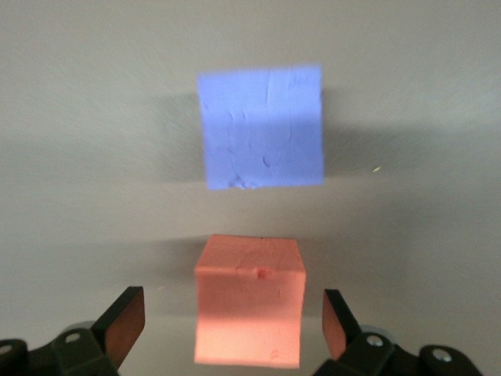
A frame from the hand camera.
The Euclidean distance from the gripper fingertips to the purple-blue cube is 0.104 m.
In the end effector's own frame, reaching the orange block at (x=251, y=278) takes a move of 0.010 m to the right, 0.013 m up and 0.008 m forward.
